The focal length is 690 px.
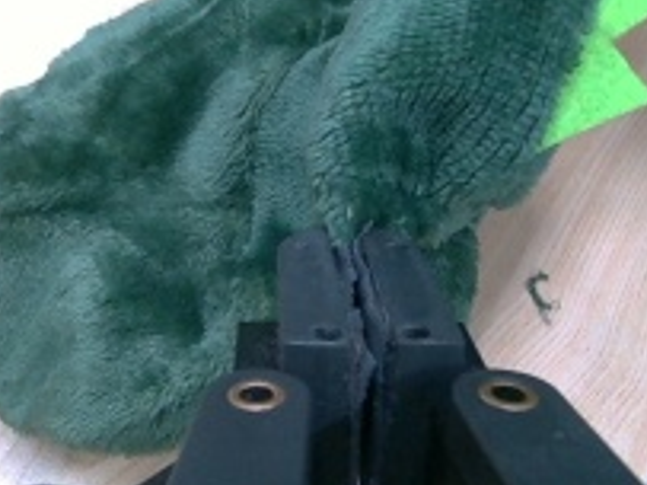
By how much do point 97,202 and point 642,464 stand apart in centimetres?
16.6

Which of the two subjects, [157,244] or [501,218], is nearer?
[157,244]

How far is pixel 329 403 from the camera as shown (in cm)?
7.7

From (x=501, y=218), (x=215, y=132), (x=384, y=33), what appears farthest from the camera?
(x=501, y=218)

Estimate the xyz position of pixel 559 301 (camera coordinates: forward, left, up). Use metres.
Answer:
(0.226, -0.074, -0.019)

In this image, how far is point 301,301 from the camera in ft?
0.278

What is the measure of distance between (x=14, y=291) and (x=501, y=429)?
0.128 meters

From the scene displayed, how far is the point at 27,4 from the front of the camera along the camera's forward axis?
0.247m

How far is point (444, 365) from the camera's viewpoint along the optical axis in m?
0.077

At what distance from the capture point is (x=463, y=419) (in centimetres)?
6.7

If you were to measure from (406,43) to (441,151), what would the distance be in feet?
0.066

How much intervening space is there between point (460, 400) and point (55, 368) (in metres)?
0.112

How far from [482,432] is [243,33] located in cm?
14.6

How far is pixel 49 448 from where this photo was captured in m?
0.175

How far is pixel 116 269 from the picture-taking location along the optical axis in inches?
6.13

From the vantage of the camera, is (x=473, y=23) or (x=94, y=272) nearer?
(x=473, y=23)

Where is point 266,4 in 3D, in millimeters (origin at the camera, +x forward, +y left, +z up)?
(188, 16, 65)

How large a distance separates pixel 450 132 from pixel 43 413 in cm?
10.8

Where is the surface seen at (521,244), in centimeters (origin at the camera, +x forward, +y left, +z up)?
(23.4, -6.5, -0.1)

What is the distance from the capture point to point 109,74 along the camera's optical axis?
0.549 ft

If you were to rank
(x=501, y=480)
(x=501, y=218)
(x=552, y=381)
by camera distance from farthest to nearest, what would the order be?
(x=501, y=218) → (x=552, y=381) → (x=501, y=480)

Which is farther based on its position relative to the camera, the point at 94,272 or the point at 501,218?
the point at 501,218

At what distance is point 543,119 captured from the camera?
12.1 centimetres
